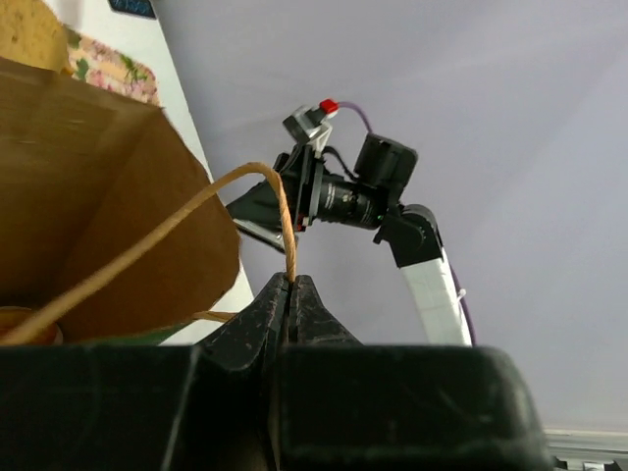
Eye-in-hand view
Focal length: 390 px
Looking through the camera, the spot at pixel (439, 214) is about 71.4 cm away.
The spot at pixel (555, 86) has a depth from the camera of 58.5 cm.
The real-world distance between the spot at pixel (555, 86) and the spot at pixel (408, 208) is approximately 33.5 cm.
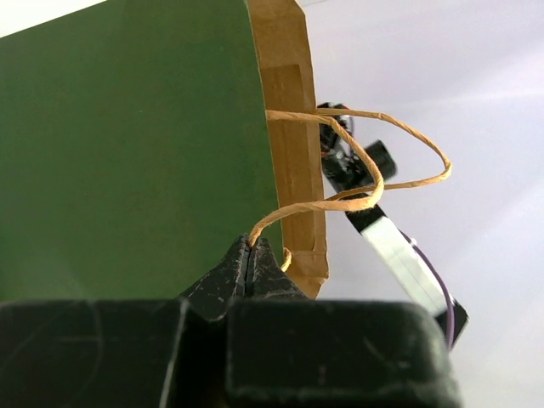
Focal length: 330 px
Looking through the camera, the spot at pixel (209, 212) is about 18.1 cm away.
The spot at pixel (425, 91) has a depth from the camera of 69.9 cm.
The real-world distance between the spot at pixel (430, 250) and the spot at pixel (425, 91) is approximately 35.0 cm.
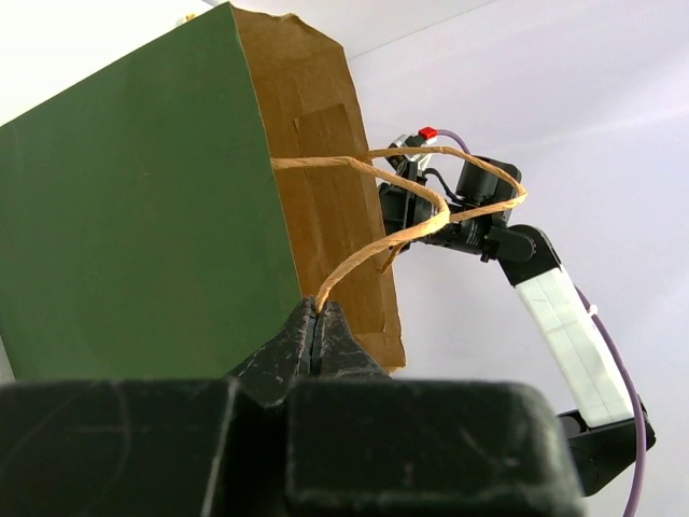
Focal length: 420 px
Looking through the camera, the spot at pixel (561, 56) is about 66.8 cm away.
The spot at pixel (356, 336) has a depth from the camera of 28.7 cm.
The real-world distance between the spot at pixel (120, 360) and the spot at pixel (171, 351) is approximately 4.5 cm.
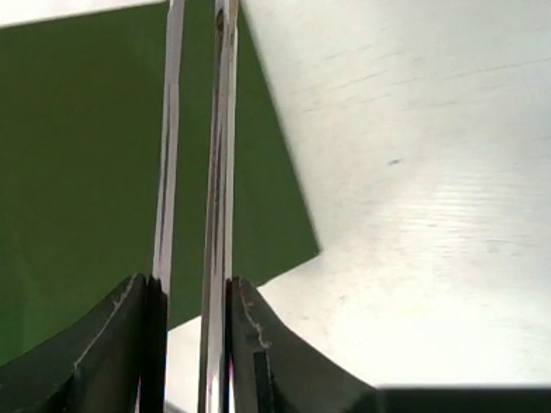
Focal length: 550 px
Looking through the camera, the spot at pixel (335, 90) is about 37.5 cm away.
The spot at pixel (23, 340) has a depth from the camera of 28.1 cm.
The real-world distance between the spot at pixel (23, 340) and the spot at pixel (152, 191) is approximately 11.7 cm.
